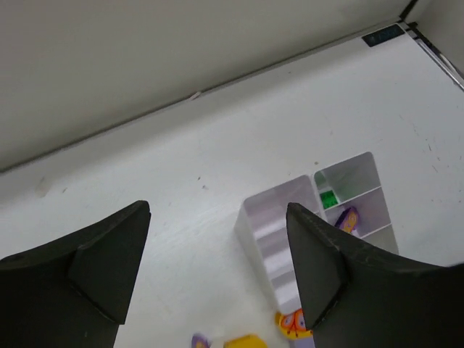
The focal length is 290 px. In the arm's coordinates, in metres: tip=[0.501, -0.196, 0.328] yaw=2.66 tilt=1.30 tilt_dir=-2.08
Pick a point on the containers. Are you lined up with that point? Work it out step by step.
Containers: pixel (265, 231)
Spot straight below the gripper: (205, 270)
Gap right in the picture ≈ 0.095 m
Gap up in the picture ≈ 0.060 m
Picture right, in the arm's axes = (cos(yaw), sin(yaw)) = (cos(2.66), sin(2.66)) = (-0.886, 0.463)
Picture up, in the arm's axes = (-sin(yaw), cos(yaw)) = (-0.463, -0.886)
Move = gap right × picture right + gap up × picture up = 0.095 × (-0.886, 0.463) + 0.060 × (-0.463, -0.886) = (-0.112, -0.009) m
Goal = tip + move = (0.501, -0.196) + (-0.112, -0.009) = (0.389, -0.205) m
Length of the move = √((-0.112)² + (-0.009)²) = 0.112 m
Lined up (within 0.02 m)? 0.112 ≥ 0.02, so no
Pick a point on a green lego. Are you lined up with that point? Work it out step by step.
Green lego: pixel (329, 198)
Spot straight below the gripper: (205, 270)
Gap right in the picture ≈ 0.206 m
Gap up in the picture ≈ 0.117 m
Picture right, in the arm's axes = (cos(yaw), sin(yaw)) = (cos(2.66), sin(2.66)) = (-0.886, 0.463)
Picture up, in the arm's axes = (-sin(yaw), cos(yaw)) = (-0.463, -0.886)
Move = gap right × picture right + gap up × picture up = 0.206 × (-0.886, 0.463) + 0.117 × (-0.463, -0.886) = (-0.237, -0.008) m
Goal = tip + move = (0.501, -0.196) + (-0.237, -0.008) = (0.264, -0.204) m
Length of the move = √((-0.237)² + (-0.008)²) = 0.237 m
Lined up (within 0.02 m)? 0.237 ≥ 0.02, so no
